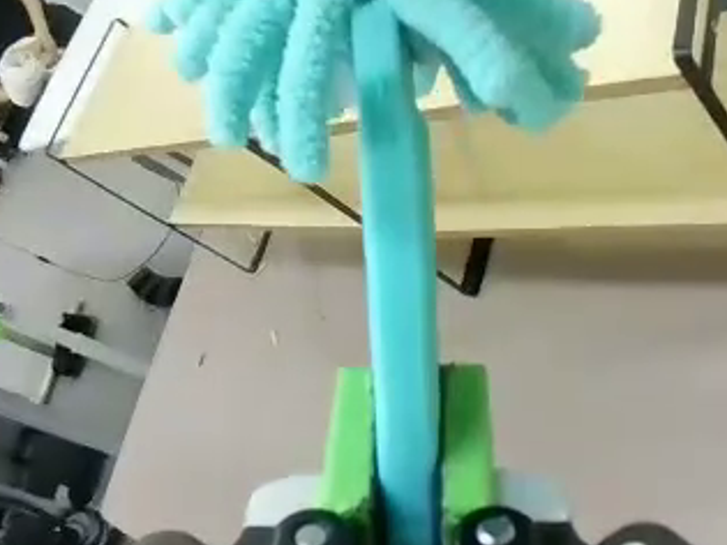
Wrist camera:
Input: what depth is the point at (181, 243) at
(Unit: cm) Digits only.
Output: 314.9
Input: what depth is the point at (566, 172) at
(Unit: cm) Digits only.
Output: 67.7
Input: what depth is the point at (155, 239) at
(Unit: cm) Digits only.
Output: 330.3
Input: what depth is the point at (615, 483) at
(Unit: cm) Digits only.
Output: 70.9
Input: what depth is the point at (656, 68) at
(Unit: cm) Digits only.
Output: 42.8
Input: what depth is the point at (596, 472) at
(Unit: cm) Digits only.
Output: 72.6
